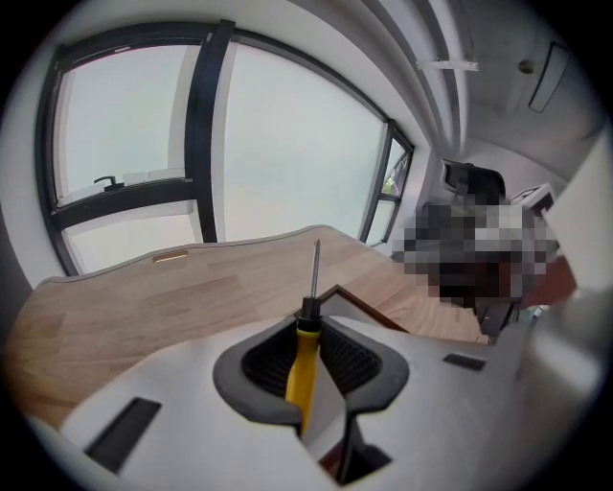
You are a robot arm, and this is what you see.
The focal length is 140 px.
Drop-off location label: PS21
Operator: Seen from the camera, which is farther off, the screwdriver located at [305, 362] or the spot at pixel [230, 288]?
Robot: The spot at pixel [230, 288]
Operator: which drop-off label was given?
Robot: PS21
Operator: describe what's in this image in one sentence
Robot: A fisheye wrist-camera view shows a gripper holding a screwdriver upright over a wooden table, with large frosted windows behind and a pixelated area on the right.
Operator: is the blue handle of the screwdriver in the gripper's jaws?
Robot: The handle is yellow and black, not blue.
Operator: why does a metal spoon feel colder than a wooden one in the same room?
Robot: Metal conducts heat away from your hand faster than wood does, so it feels colder at the same temperature.
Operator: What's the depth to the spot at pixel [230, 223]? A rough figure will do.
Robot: 833 mm
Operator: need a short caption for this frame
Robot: A gripper holds a screwdriver above a wooden tabletop near some windows.
